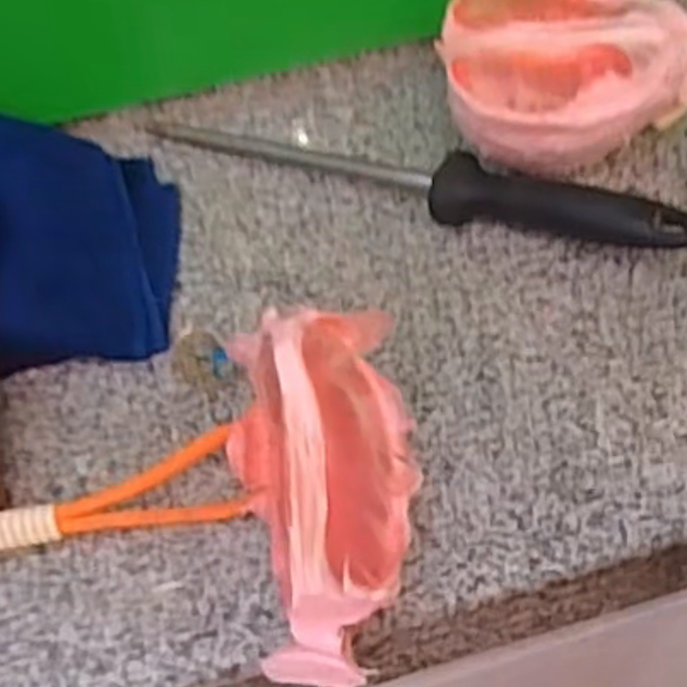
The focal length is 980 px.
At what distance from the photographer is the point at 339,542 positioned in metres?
0.327

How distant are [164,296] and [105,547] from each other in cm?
12.5

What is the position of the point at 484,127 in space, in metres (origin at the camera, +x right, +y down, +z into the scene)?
(0.064, -0.095, 0.437)

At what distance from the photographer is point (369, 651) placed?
0.353 metres

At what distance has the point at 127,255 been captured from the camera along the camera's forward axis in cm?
47.6

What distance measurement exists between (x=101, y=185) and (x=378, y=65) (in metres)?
0.163

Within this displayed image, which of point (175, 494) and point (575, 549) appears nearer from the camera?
point (575, 549)

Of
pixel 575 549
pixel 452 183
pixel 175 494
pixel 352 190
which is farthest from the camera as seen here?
pixel 352 190

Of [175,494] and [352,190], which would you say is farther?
[352,190]

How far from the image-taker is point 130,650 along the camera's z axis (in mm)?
365

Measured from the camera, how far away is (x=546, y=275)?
0.439 m

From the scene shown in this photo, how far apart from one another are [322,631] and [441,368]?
0.138 metres

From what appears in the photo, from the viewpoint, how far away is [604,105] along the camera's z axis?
0.425 meters

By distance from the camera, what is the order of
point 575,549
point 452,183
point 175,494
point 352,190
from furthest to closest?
1. point 352,190
2. point 452,183
3. point 175,494
4. point 575,549

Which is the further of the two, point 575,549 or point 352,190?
point 352,190

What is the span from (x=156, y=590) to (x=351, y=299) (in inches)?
6.01

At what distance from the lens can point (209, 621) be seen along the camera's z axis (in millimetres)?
366

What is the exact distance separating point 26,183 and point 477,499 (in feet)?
0.852

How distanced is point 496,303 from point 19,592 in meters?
0.223

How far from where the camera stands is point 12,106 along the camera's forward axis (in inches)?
32.60

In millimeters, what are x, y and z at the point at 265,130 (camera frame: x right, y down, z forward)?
(-37, -110, 537)

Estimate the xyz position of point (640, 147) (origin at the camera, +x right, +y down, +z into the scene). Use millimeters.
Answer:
(150, -98, 481)

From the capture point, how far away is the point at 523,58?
45.1cm
